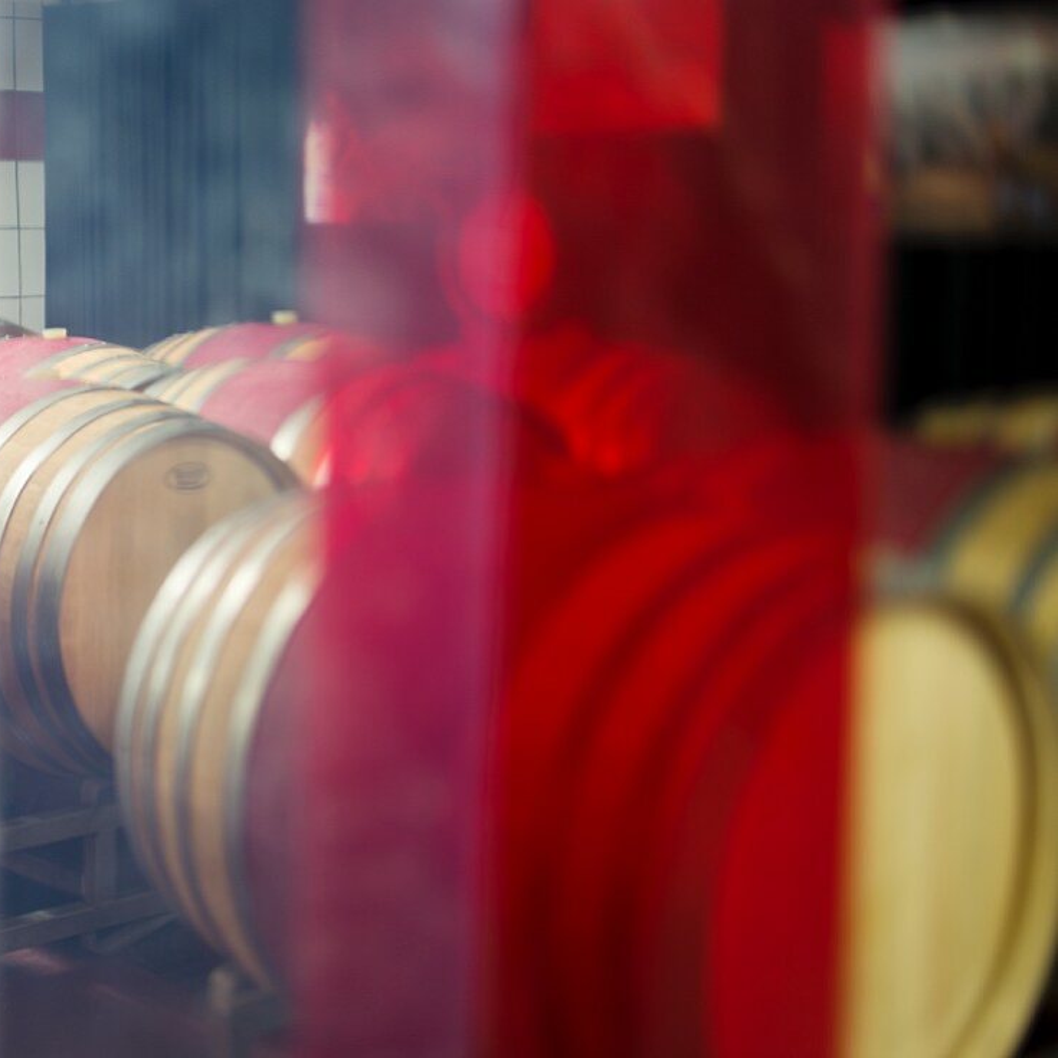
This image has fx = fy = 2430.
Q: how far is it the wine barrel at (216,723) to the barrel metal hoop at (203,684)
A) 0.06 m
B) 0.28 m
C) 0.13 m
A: A
